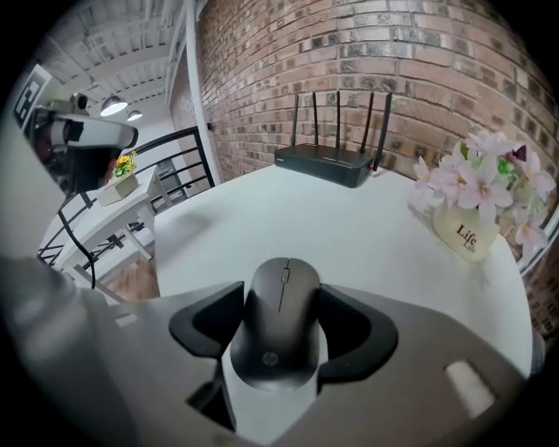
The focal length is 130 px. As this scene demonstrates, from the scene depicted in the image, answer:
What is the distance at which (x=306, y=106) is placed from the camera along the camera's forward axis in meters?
0.451

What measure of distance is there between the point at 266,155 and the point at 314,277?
2.730 feet

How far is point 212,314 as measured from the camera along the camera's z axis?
0.066 meters

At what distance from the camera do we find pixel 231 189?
11.33 inches

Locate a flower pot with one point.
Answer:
[472, 229]

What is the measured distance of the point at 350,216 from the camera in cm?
19.5

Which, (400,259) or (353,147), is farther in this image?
(353,147)

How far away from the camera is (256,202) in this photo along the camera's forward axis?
240 millimetres

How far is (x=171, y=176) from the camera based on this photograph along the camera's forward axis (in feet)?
3.963

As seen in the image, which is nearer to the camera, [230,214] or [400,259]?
[400,259]

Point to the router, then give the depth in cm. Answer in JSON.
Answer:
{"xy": [325, 163], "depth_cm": 27.2}

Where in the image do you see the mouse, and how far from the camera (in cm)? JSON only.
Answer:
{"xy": [279, 323], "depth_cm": 9.0}

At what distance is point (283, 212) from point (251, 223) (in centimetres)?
5.5

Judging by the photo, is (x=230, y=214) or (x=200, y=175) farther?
(x=200, y=175)

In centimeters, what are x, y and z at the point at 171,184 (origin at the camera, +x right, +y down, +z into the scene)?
(-130.7, -40.7, 124.9)

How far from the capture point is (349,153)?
0.328 metres

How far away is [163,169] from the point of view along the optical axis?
1126 mm

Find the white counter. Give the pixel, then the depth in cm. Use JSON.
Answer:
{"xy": [349, 227], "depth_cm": 17.8}

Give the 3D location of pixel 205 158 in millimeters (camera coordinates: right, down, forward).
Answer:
(-888, -700, 1309)

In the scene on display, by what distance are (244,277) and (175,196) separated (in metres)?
1.798

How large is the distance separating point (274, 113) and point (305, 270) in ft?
2.479
